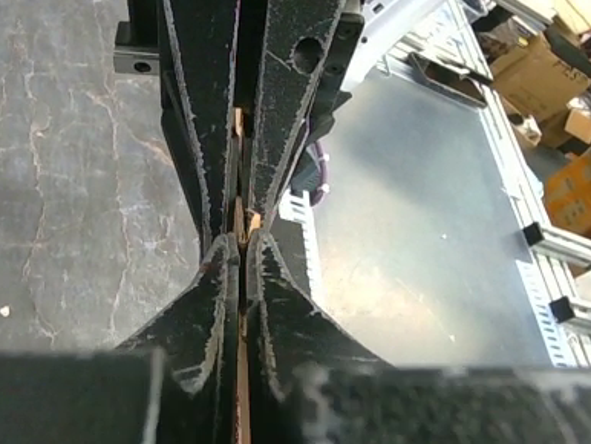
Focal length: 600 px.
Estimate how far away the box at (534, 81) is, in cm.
275.6
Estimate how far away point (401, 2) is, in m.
0.468
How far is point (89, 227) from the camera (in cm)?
48.0
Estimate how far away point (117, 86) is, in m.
0.581
